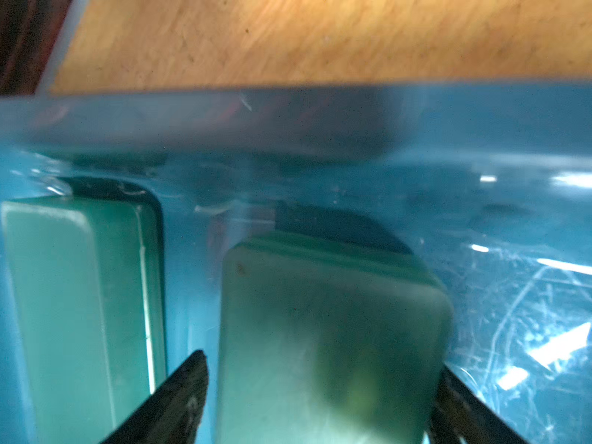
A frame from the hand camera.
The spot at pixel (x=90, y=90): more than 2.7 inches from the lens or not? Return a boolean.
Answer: True
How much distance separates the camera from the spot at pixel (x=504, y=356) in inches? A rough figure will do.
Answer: 3
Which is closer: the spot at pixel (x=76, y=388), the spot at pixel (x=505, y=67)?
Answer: spot at pixel (x=505, y=67)
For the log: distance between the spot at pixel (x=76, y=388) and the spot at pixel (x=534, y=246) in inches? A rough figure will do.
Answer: 8
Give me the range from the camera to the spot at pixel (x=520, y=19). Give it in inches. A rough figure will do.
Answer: 3
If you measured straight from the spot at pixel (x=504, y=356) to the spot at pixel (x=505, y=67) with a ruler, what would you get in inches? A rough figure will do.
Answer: 4
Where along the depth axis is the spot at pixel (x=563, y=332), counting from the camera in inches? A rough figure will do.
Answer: 3
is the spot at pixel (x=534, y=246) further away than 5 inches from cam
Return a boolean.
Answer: False
